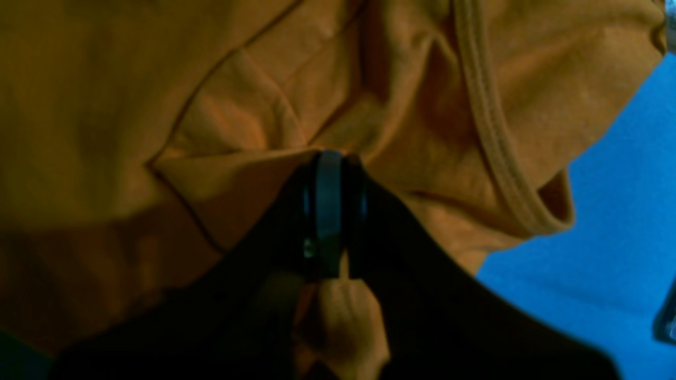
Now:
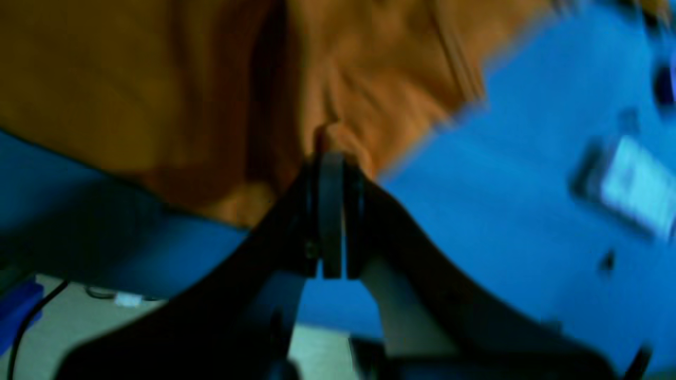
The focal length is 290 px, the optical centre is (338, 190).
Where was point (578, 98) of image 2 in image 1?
out of view
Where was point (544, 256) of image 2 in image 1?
out of view
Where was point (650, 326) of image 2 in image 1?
out of view
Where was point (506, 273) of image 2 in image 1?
out of view
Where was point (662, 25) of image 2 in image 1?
out of view
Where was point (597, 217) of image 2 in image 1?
out of view
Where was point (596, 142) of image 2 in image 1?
out of view
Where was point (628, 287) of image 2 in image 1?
out of view
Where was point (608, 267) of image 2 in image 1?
out of view
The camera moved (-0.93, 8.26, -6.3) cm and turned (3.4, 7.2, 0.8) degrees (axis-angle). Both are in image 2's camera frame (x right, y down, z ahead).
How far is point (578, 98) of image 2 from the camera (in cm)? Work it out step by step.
Match in image 1: out of view, so can't triangulate
Depth by eye ≈ 21.4 cm
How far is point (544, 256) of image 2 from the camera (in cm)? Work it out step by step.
Match in image 1: out of view, so can't triangulate
Depth by eye ≈ 23.6 cm
